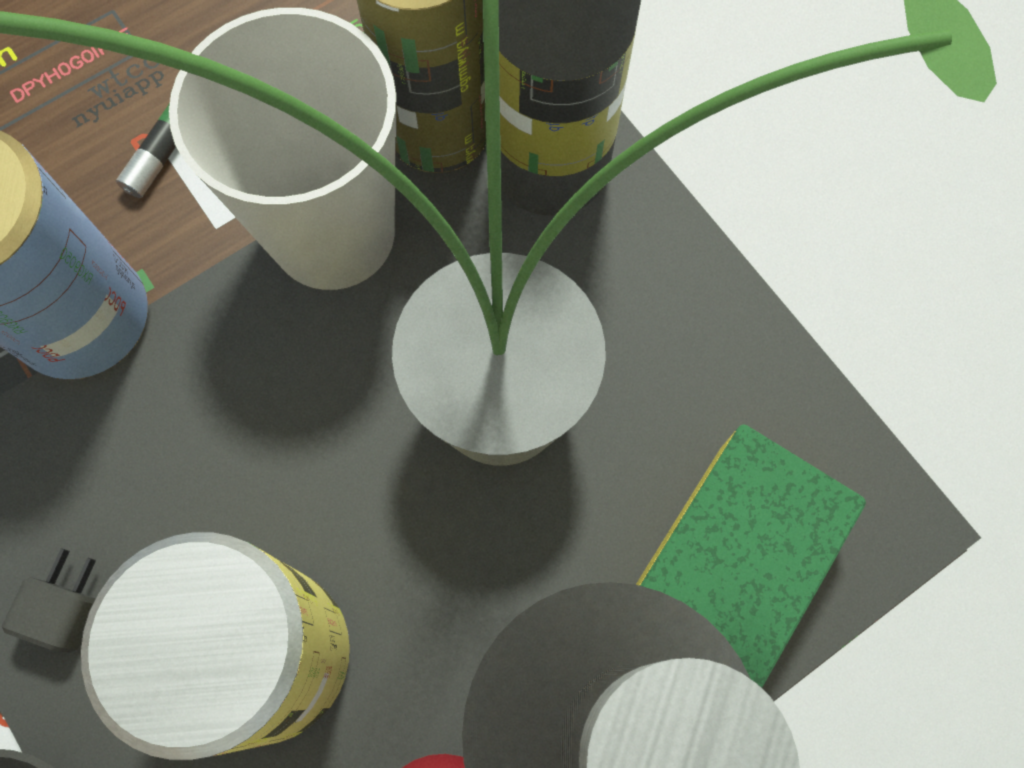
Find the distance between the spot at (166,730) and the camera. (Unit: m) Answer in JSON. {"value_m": 0.322}
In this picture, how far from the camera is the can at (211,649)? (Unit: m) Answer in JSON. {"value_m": 0.330}
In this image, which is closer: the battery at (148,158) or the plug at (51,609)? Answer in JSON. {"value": "plug"}
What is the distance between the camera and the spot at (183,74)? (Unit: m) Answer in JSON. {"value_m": 0.390}
